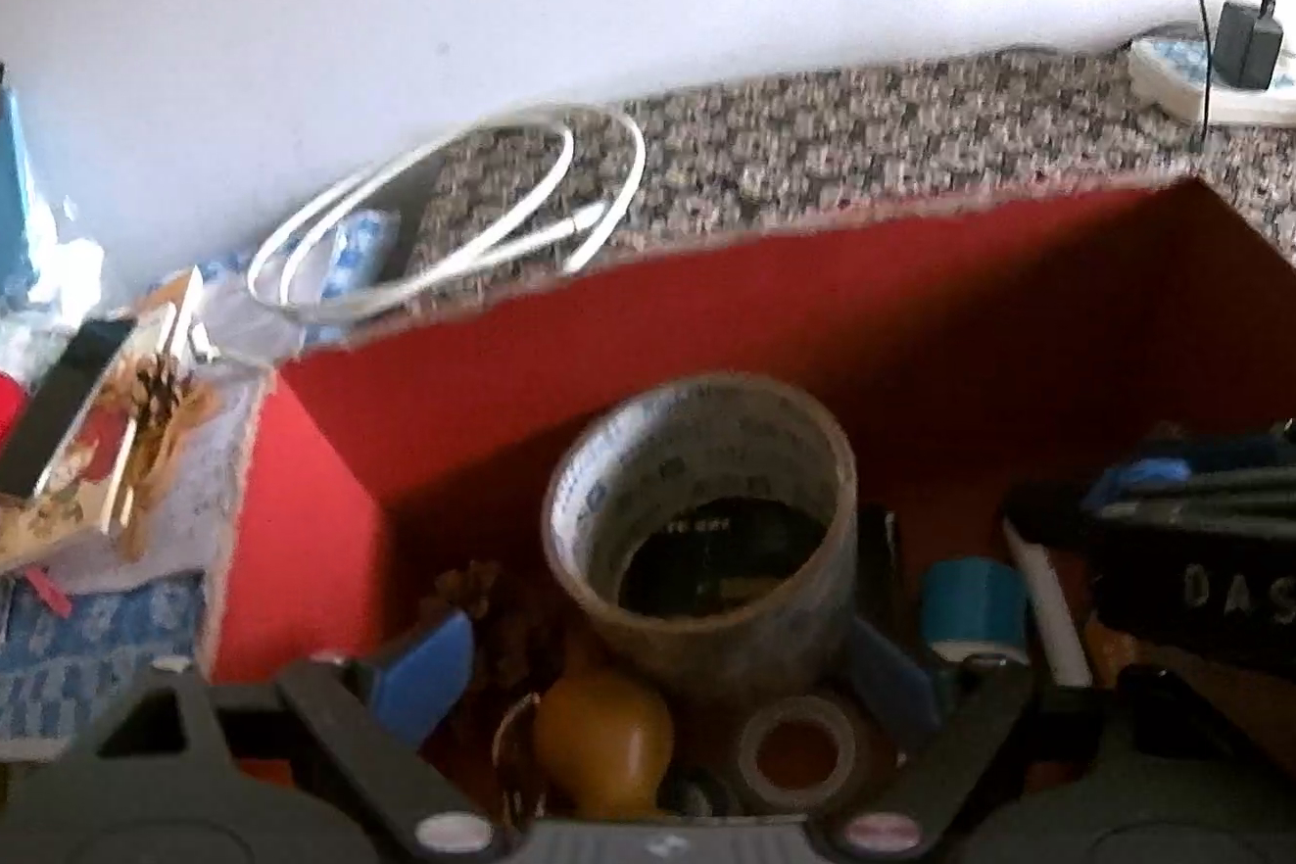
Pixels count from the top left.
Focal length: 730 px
Edge to edge, the big printed tape roll at (700, 439) spans 8 centimetres.
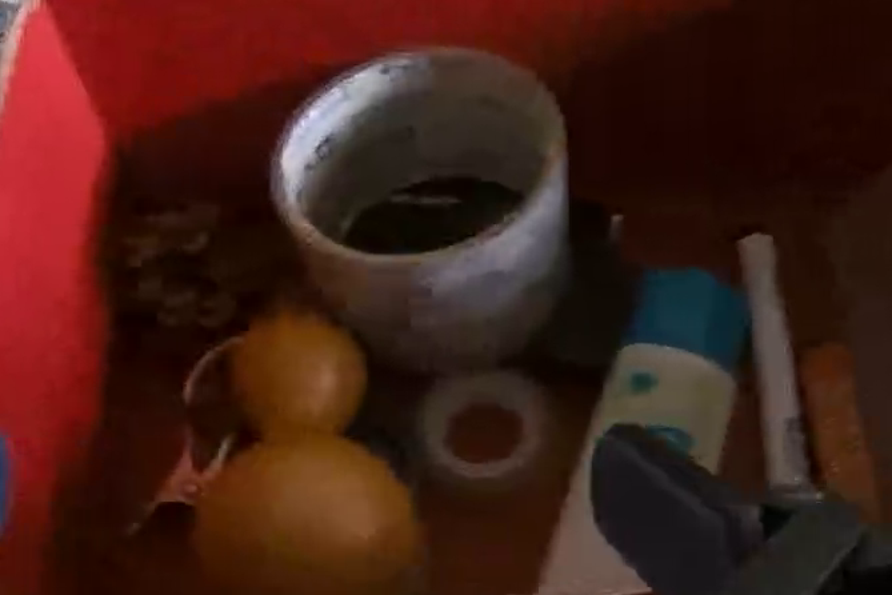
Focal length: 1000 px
Edge to edge, the small tape roll at (500, 392) spans 4 centimetres.
